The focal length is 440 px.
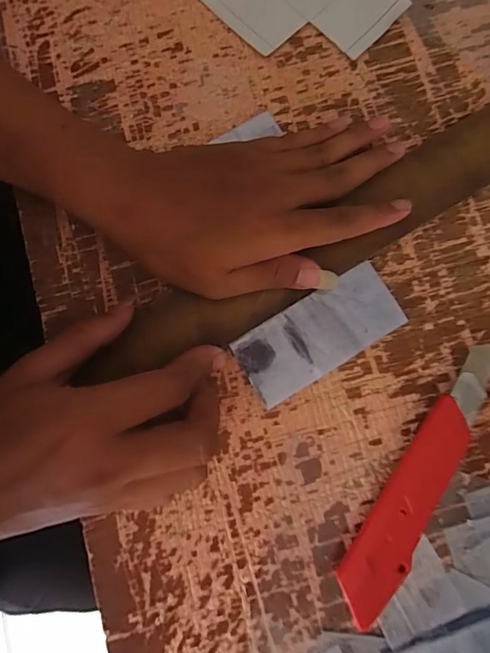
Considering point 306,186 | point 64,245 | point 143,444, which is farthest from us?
point 64,245

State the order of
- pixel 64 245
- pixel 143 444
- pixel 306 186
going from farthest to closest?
pixel 64 245 > pixel 306 186 > pixel 143 444

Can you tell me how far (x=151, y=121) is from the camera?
0.295m

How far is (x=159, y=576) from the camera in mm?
278

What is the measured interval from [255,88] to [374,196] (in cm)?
11.6

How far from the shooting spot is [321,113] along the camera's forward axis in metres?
0.297

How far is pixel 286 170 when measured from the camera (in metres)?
0.260

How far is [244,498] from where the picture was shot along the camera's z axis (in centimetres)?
28.1

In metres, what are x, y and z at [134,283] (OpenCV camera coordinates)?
(-0.073, -0.030, 0.289)

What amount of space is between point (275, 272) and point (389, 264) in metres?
0.083

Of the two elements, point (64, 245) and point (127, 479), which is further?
point (64, 245)

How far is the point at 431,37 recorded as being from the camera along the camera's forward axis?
30.1 centimetres

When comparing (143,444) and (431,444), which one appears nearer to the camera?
(143,444)

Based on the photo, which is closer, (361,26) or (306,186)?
(306,186)

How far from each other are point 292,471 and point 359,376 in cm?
7.1

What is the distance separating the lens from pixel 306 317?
28.4cm

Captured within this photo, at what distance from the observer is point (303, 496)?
282mm

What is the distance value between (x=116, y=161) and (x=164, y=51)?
4.77 inches

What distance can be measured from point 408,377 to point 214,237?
15.2cm

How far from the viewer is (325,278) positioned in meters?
0.274

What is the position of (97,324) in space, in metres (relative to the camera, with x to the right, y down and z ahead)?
(-0.086, -0.003, 0.258)

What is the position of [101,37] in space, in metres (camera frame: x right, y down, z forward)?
(-0.106, -0.212, 0.298)

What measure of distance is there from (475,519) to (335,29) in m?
0.336
